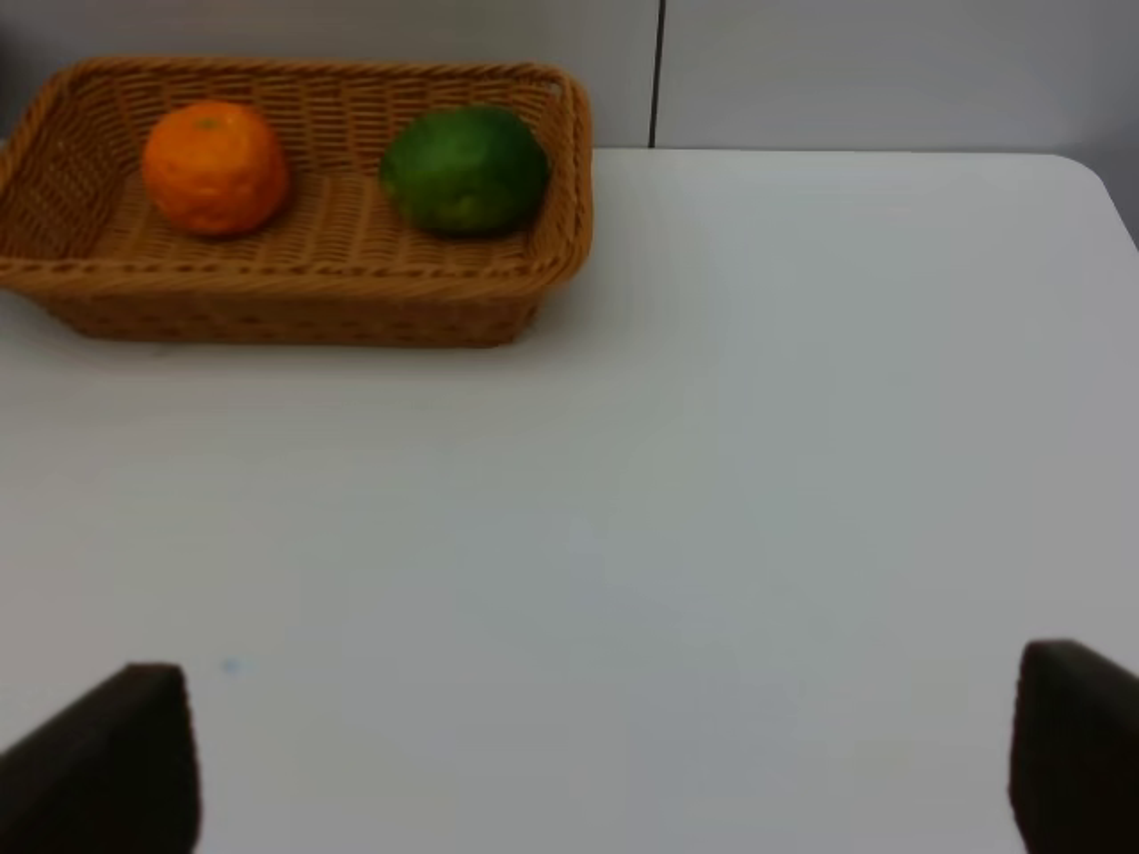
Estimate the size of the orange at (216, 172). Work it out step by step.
Physical size ≈ 7.1 cm
Edges: (216, 102), (216, 235)
Size in pixels = 235 − 102 = 133 px
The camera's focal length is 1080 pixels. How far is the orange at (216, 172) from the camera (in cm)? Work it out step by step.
Depth = focal length × physical size ÷ size in pixels = 1080 × 7.1 ÷ 133 = 57.7 cm
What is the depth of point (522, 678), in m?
0.420
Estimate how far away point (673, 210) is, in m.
0.625
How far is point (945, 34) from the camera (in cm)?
60.7
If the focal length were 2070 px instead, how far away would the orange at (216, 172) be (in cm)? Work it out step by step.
Depth = focal length × physical size ÷ size in pixels = 2070 × 7.1 ÷ 133 = 110.5 cm
